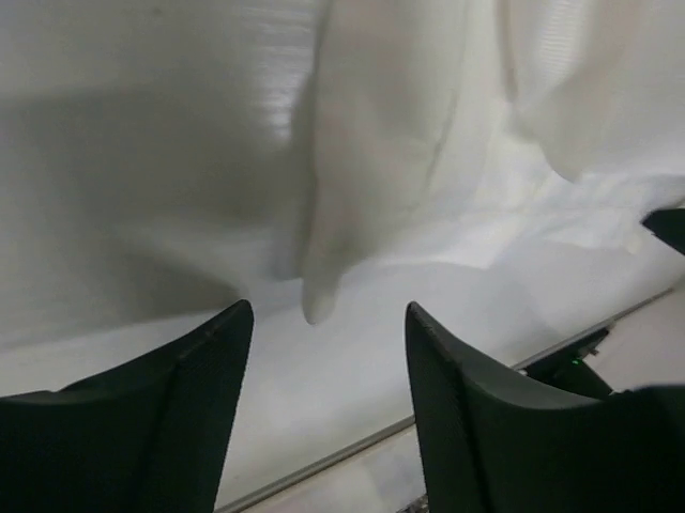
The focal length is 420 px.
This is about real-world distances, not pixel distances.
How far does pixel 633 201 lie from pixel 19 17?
31.6cm

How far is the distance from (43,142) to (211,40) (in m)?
0.039

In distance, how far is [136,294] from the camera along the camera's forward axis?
12.0 centimetres

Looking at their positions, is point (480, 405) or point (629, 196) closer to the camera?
point (480, 405)

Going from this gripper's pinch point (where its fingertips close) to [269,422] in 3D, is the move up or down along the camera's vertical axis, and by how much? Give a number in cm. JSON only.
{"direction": "down", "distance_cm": 7.3}

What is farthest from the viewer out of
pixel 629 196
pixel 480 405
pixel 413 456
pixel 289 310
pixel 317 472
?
pixel 413 456

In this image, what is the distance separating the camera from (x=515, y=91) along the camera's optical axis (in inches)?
5.64

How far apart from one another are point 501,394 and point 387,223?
3.65 inches

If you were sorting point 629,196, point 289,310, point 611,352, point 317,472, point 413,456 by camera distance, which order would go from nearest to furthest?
point 289,310 → point 629,196 → point 317,472 → point 413,456 → point 611,352

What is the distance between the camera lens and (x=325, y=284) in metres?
0.164

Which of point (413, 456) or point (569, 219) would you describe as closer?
point (569, 219)

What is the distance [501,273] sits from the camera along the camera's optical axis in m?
0.243

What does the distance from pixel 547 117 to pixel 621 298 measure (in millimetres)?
441

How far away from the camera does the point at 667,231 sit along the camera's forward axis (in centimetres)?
29.9

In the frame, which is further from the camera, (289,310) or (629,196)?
(629,196)

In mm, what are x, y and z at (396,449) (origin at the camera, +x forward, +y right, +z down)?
(388, 50, 178)

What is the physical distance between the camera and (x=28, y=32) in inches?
2.78

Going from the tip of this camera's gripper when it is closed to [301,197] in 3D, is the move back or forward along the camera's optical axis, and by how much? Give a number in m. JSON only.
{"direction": "back", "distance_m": 0.022}

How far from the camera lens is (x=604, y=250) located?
31.6 cm

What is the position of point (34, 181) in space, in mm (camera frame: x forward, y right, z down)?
(86, -64, -16)

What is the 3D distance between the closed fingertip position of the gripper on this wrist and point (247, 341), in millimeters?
29

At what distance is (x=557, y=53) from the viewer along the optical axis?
13.6cm

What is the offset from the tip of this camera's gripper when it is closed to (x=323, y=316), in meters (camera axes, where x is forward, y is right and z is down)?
(0.030, -0.002, 0.009)

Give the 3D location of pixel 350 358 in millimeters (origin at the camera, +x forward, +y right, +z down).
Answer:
(223, 4, 53)

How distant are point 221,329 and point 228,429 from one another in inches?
1.20

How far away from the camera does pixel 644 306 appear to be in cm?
60.5

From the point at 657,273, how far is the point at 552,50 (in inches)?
19.26
